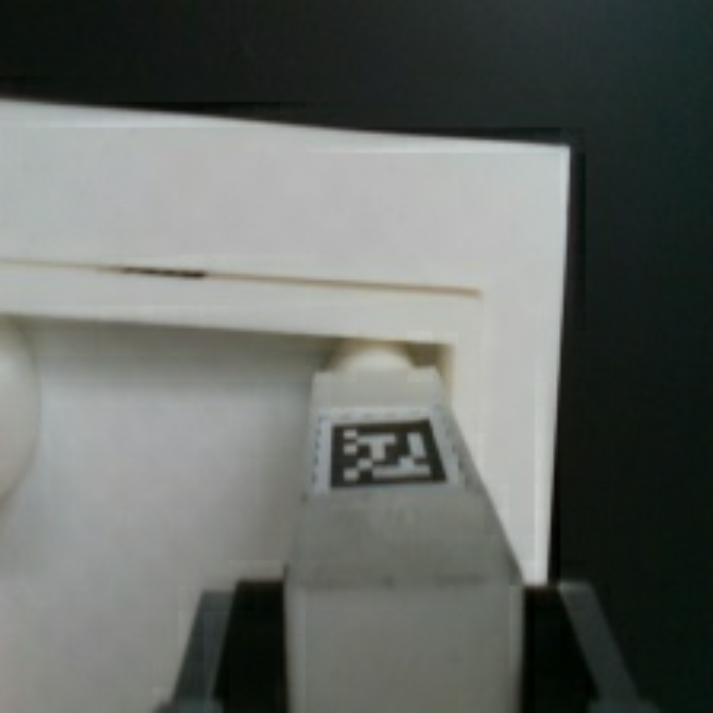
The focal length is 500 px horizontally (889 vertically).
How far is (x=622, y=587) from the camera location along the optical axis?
165mm

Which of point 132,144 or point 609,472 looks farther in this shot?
point 609,472

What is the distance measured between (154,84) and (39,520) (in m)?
0.08

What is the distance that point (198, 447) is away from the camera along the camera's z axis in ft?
0.50

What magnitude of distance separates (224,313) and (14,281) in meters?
0.05

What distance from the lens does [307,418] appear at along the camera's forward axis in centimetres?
15.4

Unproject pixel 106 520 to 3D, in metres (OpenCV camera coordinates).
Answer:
(-0.078, 0.029, 0.155)

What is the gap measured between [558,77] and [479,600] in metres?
0.11

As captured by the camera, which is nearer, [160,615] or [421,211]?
[421,211]

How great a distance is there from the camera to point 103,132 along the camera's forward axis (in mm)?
115

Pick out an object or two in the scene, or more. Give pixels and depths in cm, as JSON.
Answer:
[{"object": "leg", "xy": [396, 510], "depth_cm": 7.6}]

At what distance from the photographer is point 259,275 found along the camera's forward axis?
0.398 ft

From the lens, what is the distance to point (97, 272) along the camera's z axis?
0.394 feet

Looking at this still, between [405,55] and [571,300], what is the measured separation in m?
0.07

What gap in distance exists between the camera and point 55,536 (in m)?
0.16

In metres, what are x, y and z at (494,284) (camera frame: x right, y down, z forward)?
(0.033, -0.009, 0.123)

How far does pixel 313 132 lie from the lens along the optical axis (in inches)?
4.63
